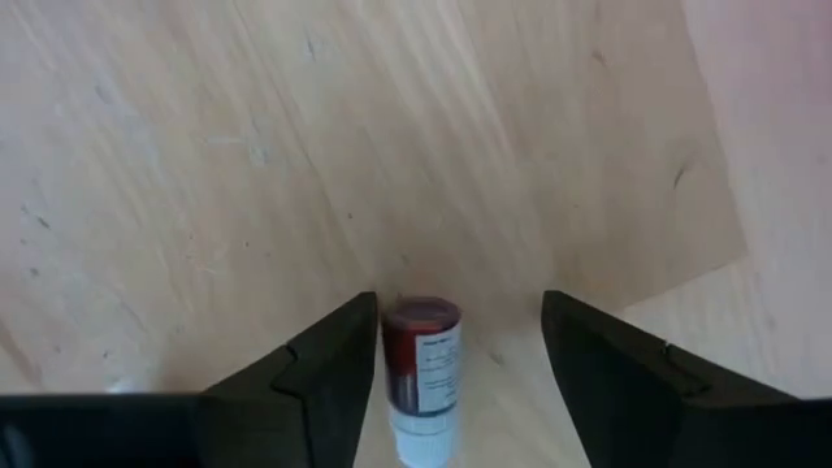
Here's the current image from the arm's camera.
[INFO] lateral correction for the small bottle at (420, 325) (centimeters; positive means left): 1
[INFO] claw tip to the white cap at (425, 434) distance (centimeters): 3
